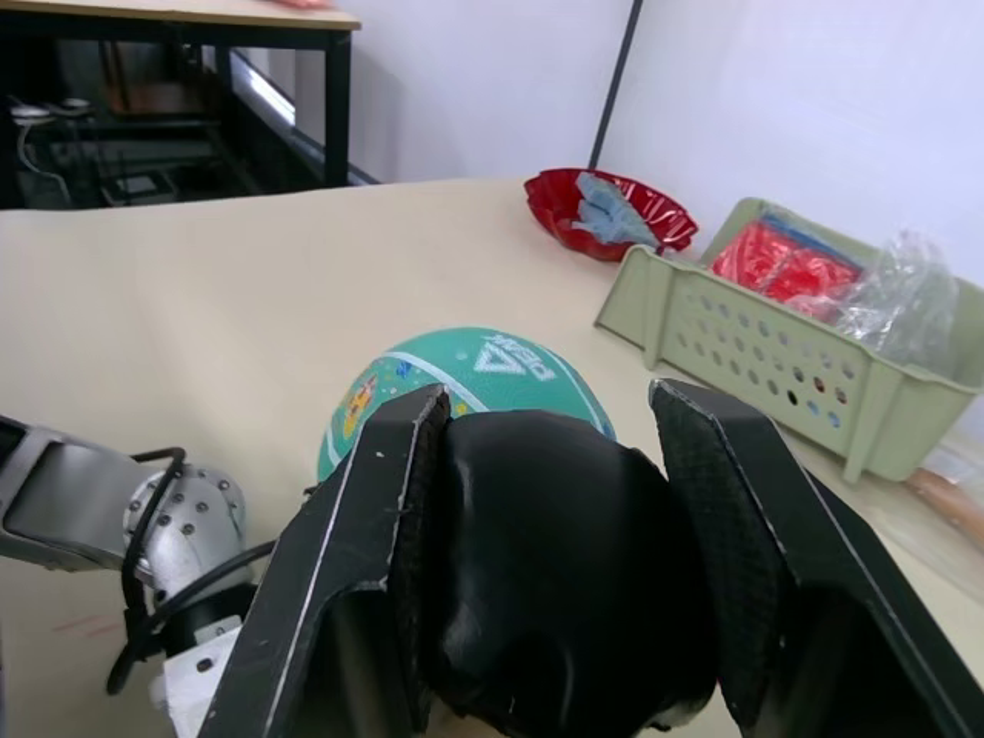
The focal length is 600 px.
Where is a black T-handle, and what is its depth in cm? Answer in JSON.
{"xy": [546, 571], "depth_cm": 6.7}
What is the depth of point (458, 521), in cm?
7.1
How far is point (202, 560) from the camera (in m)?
0.29
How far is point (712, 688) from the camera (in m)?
0.07
